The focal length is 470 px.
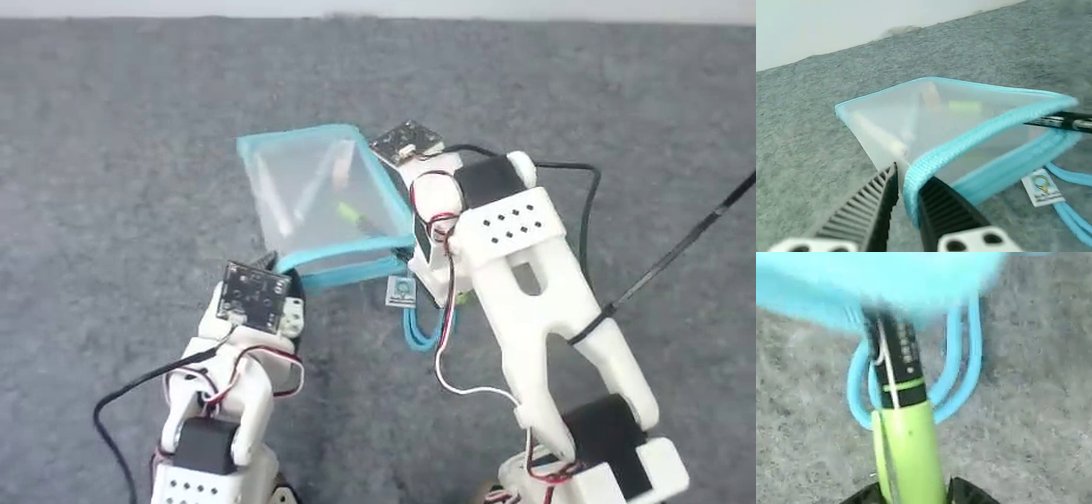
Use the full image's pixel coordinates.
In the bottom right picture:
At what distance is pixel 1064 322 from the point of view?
19.4 centimetres

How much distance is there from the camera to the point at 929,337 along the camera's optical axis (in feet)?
0.65

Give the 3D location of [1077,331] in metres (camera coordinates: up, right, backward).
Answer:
(0.019, 0.064, -0.194)

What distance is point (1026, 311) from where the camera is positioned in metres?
0.19

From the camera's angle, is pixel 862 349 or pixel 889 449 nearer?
pixel 889 449

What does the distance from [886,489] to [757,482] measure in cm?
13.0

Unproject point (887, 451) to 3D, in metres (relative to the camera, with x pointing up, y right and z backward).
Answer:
(-0.018, -0.009, -0.116)

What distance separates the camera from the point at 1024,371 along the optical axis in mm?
201

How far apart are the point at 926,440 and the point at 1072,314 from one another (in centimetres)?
10.7

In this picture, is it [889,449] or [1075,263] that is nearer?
[889,449]

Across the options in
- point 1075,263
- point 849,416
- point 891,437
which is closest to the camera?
point 891,437

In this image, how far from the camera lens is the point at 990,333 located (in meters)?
0.20

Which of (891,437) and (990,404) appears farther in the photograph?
(990,404)

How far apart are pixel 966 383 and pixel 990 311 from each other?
0.105ft

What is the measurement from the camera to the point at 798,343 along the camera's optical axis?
0.669ft

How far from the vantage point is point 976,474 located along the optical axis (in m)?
0.22

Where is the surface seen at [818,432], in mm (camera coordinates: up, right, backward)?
(-25, -48, -216)

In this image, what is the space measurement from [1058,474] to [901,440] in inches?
5.02

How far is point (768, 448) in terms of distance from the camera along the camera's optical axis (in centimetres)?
22.1

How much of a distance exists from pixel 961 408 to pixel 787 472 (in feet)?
0.29

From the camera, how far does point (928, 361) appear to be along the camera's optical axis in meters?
0.20

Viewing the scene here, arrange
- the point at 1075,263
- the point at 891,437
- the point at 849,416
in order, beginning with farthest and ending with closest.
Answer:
1. the point at 849,416
2. the point at 1075,263
3. the point at 891,437

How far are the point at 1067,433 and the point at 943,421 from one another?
0.187 feet
